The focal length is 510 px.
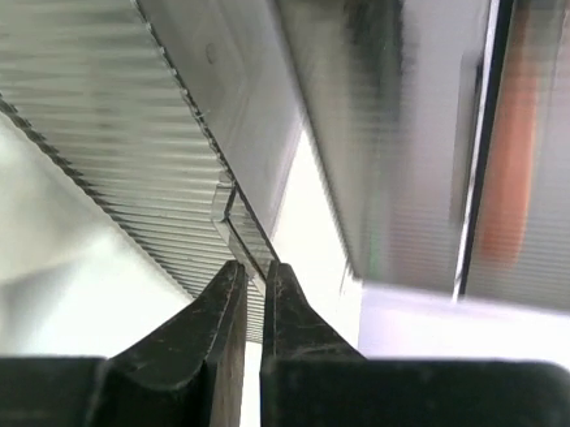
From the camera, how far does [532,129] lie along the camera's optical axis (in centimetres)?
13.9

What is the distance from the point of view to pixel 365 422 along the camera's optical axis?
1.26 inches

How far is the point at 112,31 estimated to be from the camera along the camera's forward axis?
90 mm

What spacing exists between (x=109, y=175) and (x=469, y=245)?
0.465 ft

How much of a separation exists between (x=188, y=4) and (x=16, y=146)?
5.5cm

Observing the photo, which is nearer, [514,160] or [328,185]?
[514,160]

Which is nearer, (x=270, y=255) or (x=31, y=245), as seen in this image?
(x=31, y=245)

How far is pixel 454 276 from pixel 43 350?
170mm

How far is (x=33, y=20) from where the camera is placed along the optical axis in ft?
0.293

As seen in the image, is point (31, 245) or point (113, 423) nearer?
point (113, 423)

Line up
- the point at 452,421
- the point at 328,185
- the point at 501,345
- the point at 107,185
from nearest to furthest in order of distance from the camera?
the point at 452,421
the point at 107,185
the point at 328,185
the point at 501,345

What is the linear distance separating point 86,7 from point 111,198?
0.213ft

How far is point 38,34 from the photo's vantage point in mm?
92

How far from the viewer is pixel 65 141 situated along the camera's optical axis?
12.1cm

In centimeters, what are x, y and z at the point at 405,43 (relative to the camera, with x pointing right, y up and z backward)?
(3.0, 4.2, -12.6)

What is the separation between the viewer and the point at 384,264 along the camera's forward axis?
241mm

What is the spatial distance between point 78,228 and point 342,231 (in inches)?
4.66

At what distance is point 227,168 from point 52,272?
55 mm

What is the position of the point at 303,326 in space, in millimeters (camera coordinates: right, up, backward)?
(3, -21, -94)

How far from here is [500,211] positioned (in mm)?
178

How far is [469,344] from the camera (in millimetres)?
665

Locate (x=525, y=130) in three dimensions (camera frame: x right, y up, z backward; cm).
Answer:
(6.6, 2.3, -14.0)

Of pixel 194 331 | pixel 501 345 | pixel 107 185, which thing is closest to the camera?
pixel 194 331
